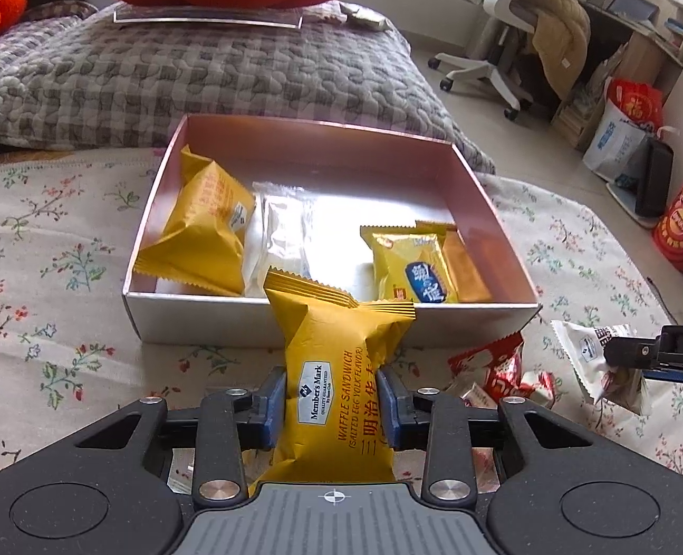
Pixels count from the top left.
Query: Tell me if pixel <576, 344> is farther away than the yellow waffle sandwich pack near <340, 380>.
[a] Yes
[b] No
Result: [a]
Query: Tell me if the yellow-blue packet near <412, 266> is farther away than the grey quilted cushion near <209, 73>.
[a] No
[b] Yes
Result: [a]
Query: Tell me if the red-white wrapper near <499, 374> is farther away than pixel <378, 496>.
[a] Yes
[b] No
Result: [a]
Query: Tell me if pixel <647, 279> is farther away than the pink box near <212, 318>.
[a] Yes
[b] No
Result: [a]
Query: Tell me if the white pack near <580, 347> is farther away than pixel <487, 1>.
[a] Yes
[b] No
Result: [b]
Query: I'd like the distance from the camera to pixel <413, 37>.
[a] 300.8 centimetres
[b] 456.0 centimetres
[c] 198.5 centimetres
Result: [c]
